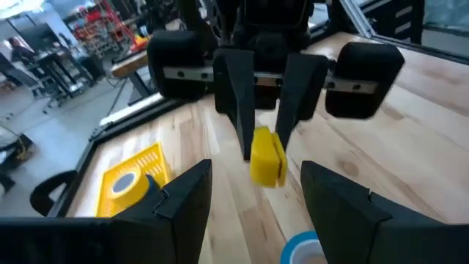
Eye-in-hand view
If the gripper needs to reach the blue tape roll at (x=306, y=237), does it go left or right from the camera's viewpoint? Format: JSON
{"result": "right"}
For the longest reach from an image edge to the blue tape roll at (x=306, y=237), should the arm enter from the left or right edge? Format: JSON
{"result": "left"}
